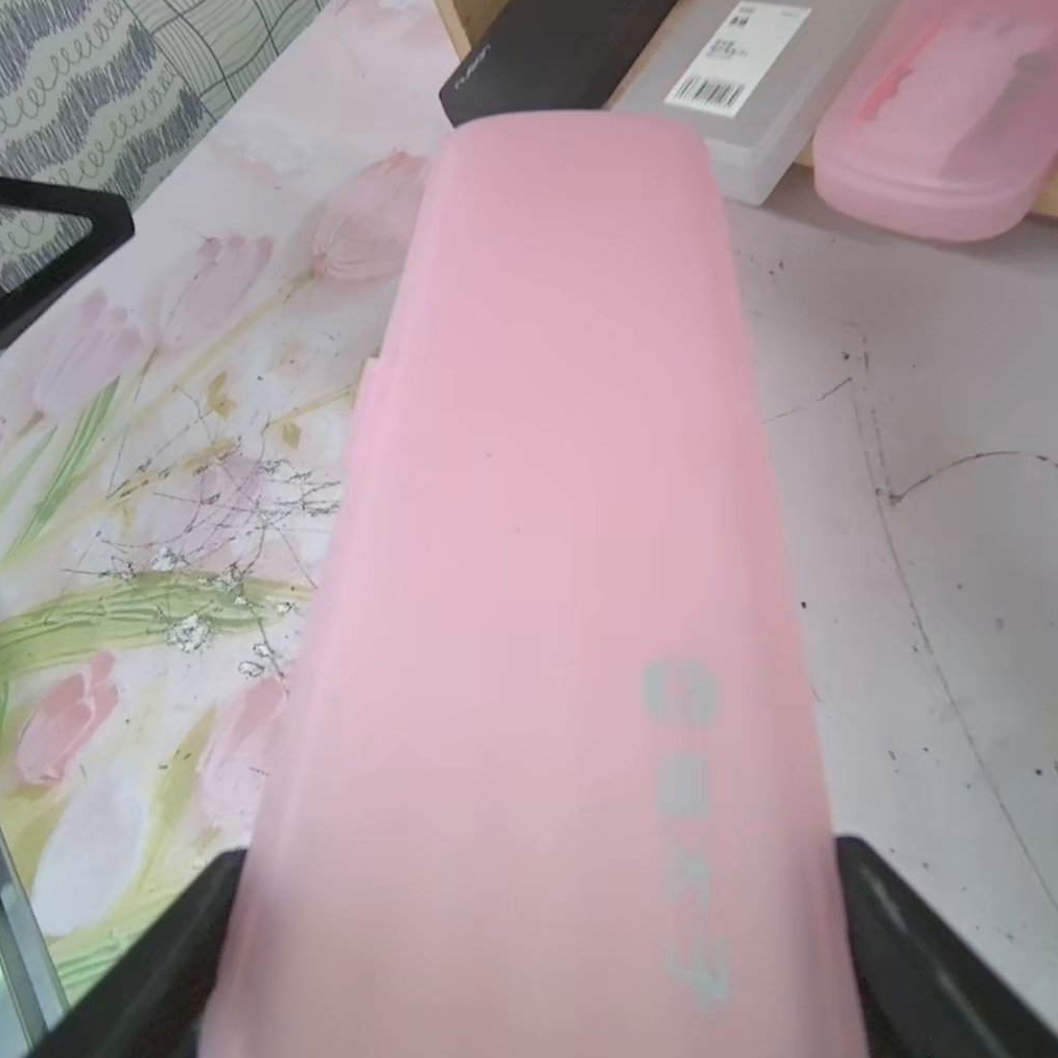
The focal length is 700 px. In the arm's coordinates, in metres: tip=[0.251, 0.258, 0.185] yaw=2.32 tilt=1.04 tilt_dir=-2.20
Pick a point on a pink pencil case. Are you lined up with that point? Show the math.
Pink pencil case: at (558, 517)
Going straight down, the gripper lands at: (534, 879)
Error right in the picture ≈ 0.006 m
Error up in the picture ≈ 0.048 m
Picture right, in the arm's axes = (cos(yaw), sin(yaw)) = (cos(2.32), sin(2.32)) = (-0.681, 0.732)
Picture up, in the arm's axes = (-sin(yaw), cos(yaw)) = (-0.732, -0.681)
Move = error right × picture right + error up × picture up = 0.006 × (-0.681, 0.732) + 0.048 × (-0.732, -0.681) = (-0.039, -0.028) m
New position = tip + move = (0.251, 0.258) + (-0.039, -0.028) = (0.212, 0.230) m
Length of the move = √((-0.039)² + (-0.028)²) = 0.048 m
Lined up (within 0.02 m)? 0.048 ≥ 0.02, so no
